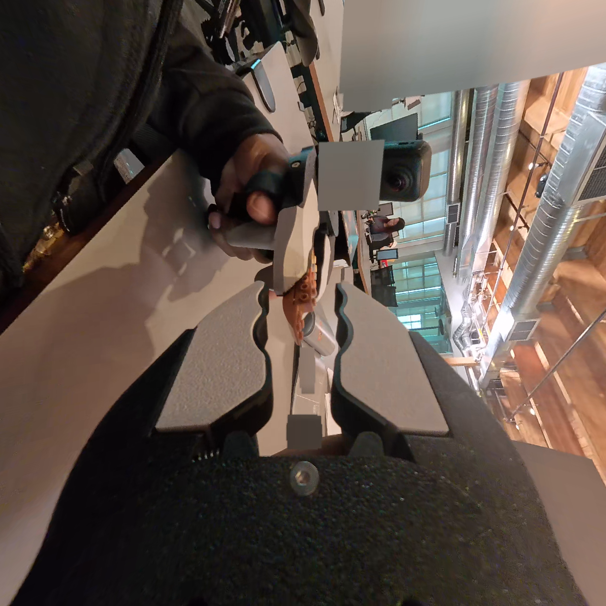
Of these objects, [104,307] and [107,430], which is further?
[104,307]

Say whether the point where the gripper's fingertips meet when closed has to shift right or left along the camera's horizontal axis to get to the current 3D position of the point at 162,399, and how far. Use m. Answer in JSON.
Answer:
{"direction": "left", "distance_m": 0.037}

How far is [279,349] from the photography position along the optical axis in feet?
1.20

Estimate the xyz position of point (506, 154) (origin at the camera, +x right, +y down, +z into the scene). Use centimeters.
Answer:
(333.3, -242.4, 415.9)

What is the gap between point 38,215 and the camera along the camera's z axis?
0.11m

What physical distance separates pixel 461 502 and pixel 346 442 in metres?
0.29

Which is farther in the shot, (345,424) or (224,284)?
(224,284)

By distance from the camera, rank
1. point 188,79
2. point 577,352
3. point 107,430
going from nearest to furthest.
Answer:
point 107,430 → point 188,79 → point 577,352

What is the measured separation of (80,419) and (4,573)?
59 millimetres

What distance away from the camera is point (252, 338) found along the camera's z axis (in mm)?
89

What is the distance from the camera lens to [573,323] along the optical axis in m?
3.76

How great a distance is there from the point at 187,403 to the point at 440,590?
61mm

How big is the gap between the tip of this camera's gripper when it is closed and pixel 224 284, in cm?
15.1

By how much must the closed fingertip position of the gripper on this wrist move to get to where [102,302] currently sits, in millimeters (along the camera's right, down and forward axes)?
(-123, 9, 13)

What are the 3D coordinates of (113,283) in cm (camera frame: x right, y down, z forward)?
(-12.3, -1.3, 16.4)

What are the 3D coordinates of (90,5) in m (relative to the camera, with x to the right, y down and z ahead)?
(-0.061, -0.085, 0.073)

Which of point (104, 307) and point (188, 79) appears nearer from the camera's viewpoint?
point (104, 307)

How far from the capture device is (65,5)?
0.222 ft

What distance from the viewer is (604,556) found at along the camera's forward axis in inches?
19.47

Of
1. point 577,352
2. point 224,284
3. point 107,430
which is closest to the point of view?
point 107,430

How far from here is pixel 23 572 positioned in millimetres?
112

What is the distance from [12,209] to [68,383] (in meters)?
0.09

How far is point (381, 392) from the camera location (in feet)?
0.23

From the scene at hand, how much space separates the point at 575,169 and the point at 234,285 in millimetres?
3300

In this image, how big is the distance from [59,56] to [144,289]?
0.13 m

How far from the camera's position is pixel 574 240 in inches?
136.16

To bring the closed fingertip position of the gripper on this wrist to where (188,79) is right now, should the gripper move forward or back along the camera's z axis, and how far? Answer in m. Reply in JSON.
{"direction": "forward", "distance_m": 0.056}
